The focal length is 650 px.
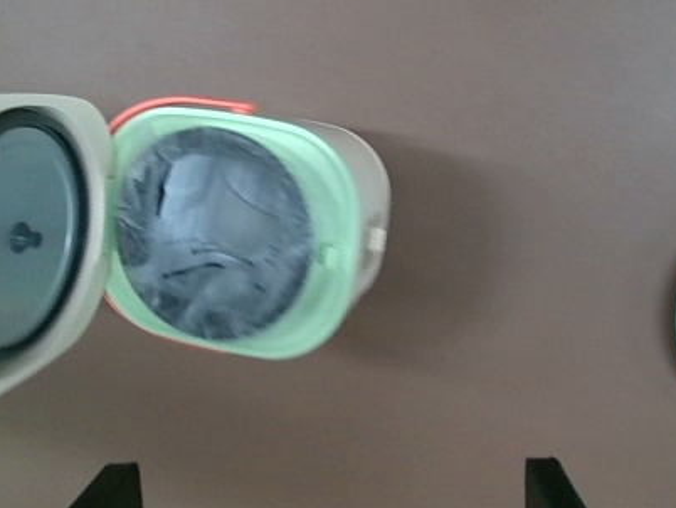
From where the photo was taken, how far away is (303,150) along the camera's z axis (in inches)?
16.01

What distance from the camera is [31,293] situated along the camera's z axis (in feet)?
1.288

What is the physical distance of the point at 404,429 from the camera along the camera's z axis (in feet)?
1.989

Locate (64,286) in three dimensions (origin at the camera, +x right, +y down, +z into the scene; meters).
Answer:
(-0.170, 0.020, 0.417)

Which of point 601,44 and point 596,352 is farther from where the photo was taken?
point 596,352

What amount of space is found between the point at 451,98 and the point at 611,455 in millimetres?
340

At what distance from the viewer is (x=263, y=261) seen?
0.408 m

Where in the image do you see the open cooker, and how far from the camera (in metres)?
(232,238), 0.408 metres

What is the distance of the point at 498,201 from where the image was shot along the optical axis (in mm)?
542

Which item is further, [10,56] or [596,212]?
[10,56]

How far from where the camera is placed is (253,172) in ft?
1.301

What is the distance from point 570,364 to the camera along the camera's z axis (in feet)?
1.809

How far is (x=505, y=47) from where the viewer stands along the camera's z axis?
51.7cm

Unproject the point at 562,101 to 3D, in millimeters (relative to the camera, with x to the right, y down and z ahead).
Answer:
(183, -124, 512)

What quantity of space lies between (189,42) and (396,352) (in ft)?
1.114

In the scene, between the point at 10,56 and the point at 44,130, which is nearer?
the point at 44,130

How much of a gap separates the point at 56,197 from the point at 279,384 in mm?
306

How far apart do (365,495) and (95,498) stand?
0.544m
